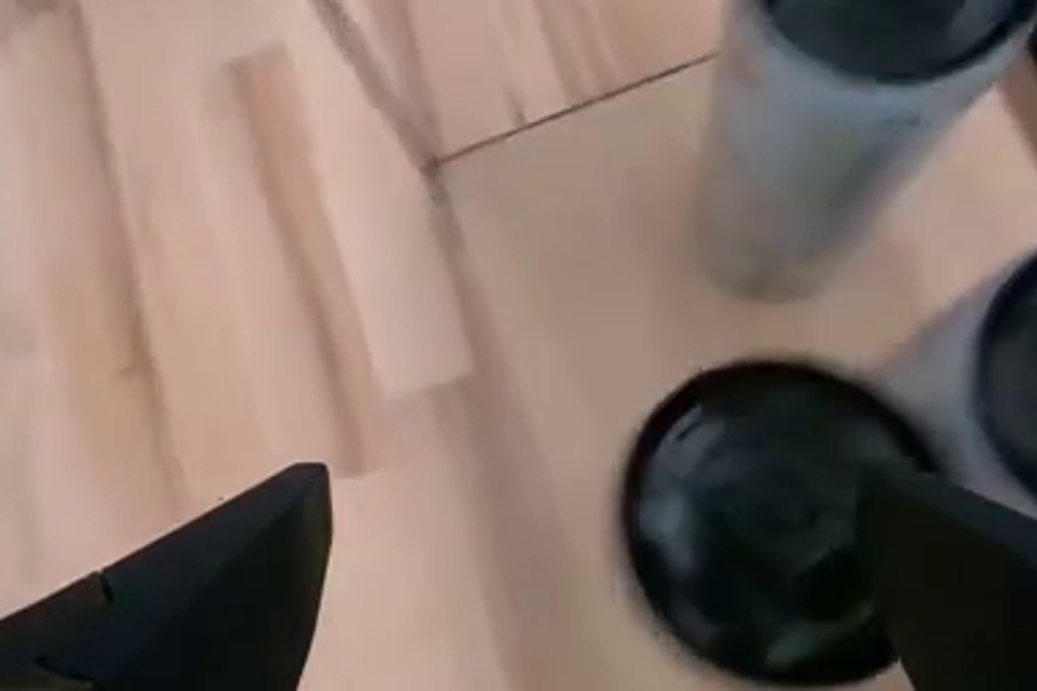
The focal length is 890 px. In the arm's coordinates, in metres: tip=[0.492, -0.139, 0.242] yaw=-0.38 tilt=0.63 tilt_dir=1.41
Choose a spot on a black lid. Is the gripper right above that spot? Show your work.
Black lid: at (760, 442)
Going straight down, the gripper lands at: (627, 512)
Offset right in the image ≈ 0.022 m
Offset up in the image ≈ 0.011 m
Image right, in the arm's axes = (cos(yaw), sin(yaw)) = (cos(-0.38), sin(-0.38)) = (0.929, -0.371)
Image up, in the arm's axes = (-sin(yaw), cos(yaw)) = (0.371, 0.929)
Move = offset right × image right + offset up × image up = 0.022 × (0.929, -0.371) + 0.011 × (0.371, 0.929) = (0.025, 0.002) m
Target = tip + move = (0.492, -0.139) + (0.025, 0.002) = (0.517, -0.137) m
Length of the move = √(0.025² + 0.002²) = 0.025 m
Lined up (within 0.02 m)? 0.025 ≥ 0.02, so no
